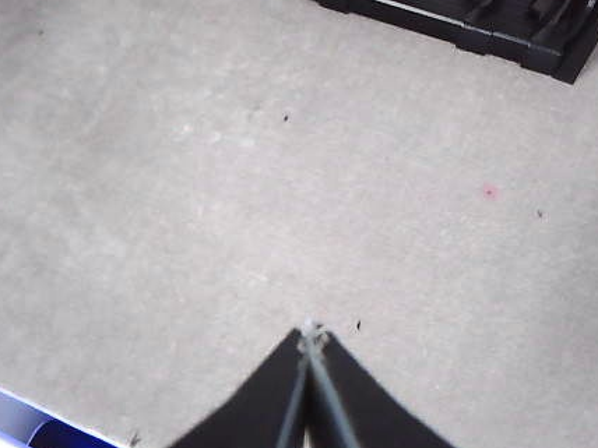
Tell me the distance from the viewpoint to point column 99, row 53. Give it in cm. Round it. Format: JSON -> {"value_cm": 50}
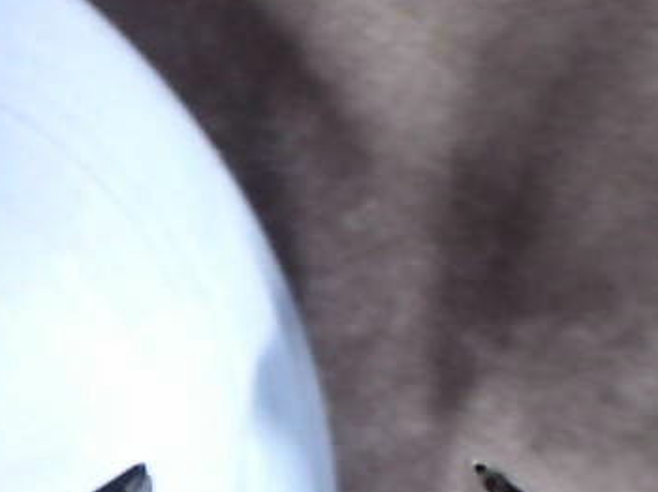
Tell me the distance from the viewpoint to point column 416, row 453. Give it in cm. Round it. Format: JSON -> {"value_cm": 15}
